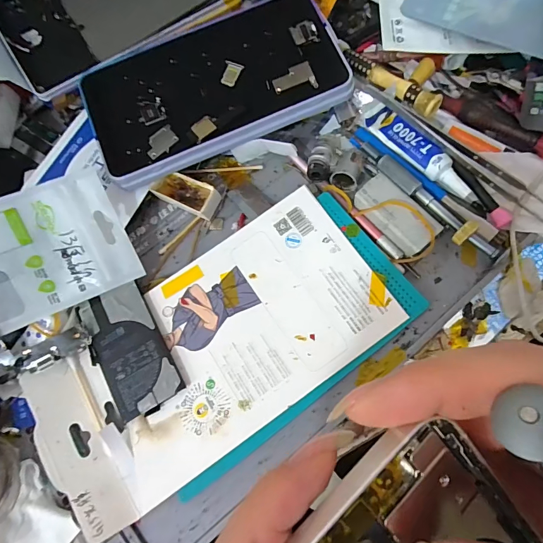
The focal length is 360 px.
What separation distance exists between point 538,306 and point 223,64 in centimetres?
28.9

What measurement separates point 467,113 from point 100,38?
0.957 ft

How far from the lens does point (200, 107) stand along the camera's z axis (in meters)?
0.275

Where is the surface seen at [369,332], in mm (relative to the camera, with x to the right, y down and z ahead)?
(64, 40, 234)

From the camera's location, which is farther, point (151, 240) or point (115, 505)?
point (151, 240)

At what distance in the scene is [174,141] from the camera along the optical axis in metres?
0.273

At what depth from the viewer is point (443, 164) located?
0.245 m

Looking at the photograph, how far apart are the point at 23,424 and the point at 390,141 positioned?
0.316 m

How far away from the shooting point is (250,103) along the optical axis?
271 millimetres

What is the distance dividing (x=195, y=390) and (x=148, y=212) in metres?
0.140

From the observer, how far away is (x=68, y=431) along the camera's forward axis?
0.239 m

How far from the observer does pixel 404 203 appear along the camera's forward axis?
0.246 m

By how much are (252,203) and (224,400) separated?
142mm

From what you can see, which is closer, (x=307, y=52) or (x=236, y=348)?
(x=236, y=348)

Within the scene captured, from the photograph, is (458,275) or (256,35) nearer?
(458,275)

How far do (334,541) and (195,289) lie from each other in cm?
18.8

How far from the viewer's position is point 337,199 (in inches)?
10.40

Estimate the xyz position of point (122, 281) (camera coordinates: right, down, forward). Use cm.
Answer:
(-10.2, 0.7, 26.1)

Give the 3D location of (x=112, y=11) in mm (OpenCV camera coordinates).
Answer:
(-127, -211, 306)

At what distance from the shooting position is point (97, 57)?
0.297 metres

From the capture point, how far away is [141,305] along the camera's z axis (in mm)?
257
